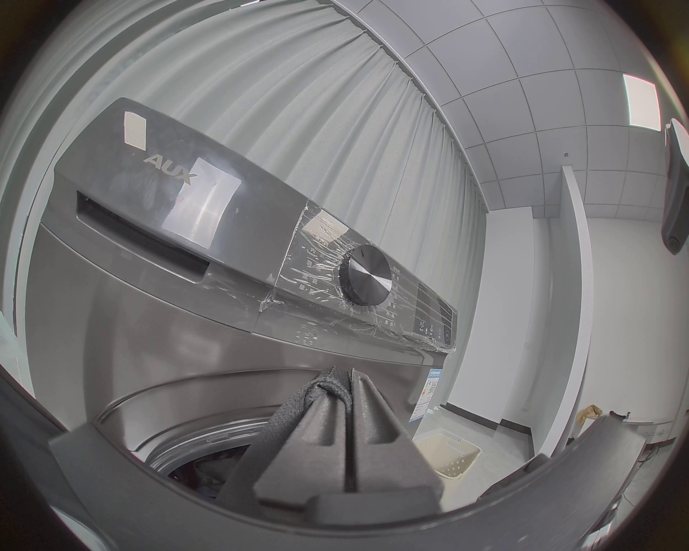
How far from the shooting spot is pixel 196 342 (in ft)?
0.348

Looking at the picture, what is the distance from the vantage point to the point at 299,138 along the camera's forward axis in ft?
2.259

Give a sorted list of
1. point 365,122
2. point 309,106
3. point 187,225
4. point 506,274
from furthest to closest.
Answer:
1. point 506,274
2. point 365,122
3. point 309,106
4. point 187,225

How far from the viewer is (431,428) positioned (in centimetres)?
133.3

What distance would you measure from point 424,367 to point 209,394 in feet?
0.991

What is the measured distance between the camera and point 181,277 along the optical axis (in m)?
0.100

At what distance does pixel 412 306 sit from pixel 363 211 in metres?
0.774

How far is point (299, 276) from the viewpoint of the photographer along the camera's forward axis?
142 mm

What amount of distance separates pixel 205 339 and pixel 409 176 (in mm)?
1365

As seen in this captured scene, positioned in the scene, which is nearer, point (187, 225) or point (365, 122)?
point (187, 225)

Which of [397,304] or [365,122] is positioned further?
[365,122]

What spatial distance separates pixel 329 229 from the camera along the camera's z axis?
170mm

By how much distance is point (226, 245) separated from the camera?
4.33 inches

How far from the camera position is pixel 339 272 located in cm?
16.7

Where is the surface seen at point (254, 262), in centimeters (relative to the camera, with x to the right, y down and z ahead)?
(-6.2, -0.8, 12.1)

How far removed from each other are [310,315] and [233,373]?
81 mm

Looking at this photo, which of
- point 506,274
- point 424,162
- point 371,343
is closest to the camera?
point 371,343

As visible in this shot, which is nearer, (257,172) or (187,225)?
(187,225)

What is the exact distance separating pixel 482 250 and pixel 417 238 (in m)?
1.797

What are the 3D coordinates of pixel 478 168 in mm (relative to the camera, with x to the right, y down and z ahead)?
(1724, -1363, 1871)

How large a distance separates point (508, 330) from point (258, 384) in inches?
104.27

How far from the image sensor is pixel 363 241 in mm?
195

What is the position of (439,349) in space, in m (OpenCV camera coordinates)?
(0.165, 0.131, 0.289)
